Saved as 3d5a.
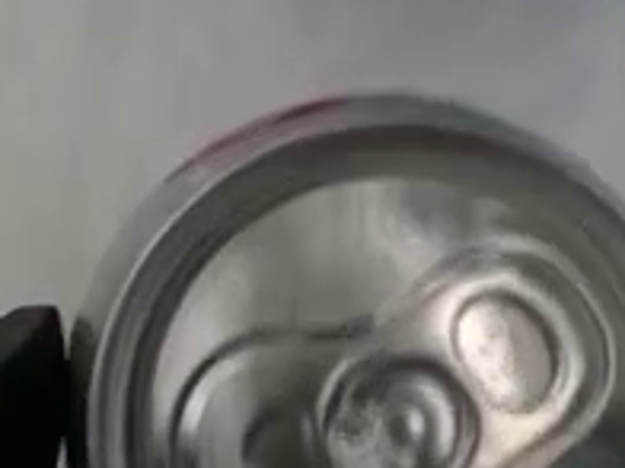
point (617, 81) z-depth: 22 cm
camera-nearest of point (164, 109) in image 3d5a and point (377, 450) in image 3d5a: Point (377, 450) in image 3d5a
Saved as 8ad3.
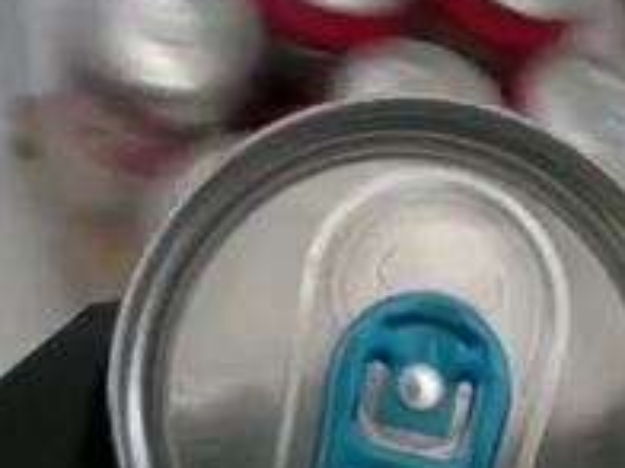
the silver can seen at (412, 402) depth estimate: 9 cm
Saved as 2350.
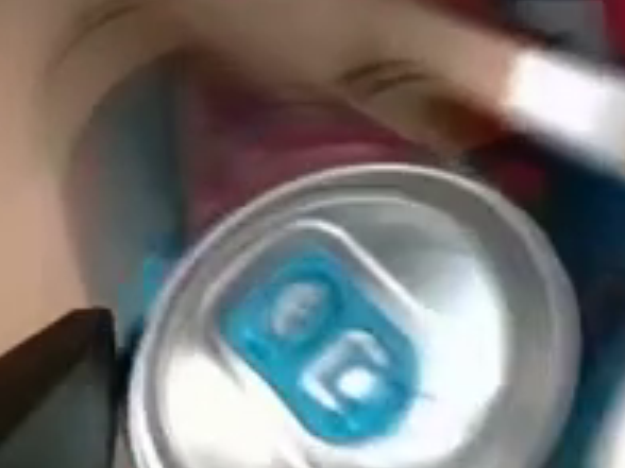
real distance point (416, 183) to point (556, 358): 3 cm
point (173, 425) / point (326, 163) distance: 3 cm
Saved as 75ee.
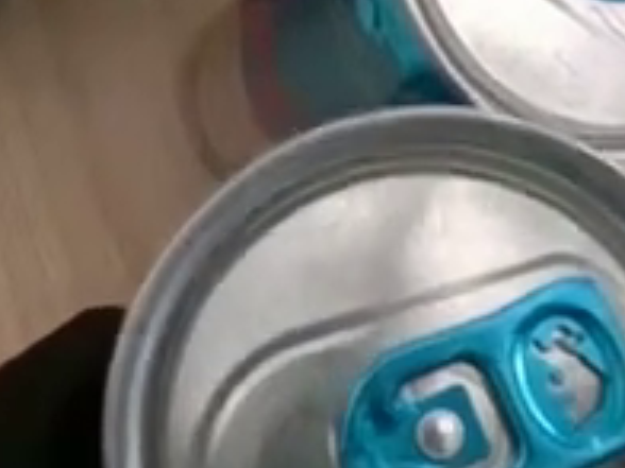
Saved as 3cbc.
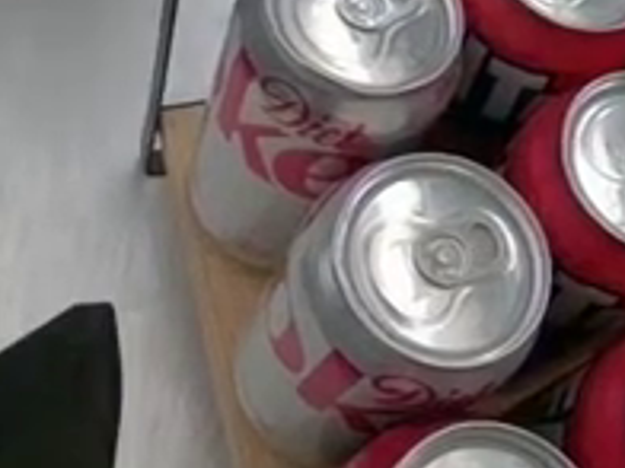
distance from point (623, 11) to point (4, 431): 26 cm
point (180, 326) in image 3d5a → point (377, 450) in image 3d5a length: 2 cm
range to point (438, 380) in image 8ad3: 9 cm
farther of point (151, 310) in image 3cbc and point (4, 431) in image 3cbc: Point (151, 310) in image 3cbc
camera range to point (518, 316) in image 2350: 12 cm
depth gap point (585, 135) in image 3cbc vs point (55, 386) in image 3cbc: 19 cm
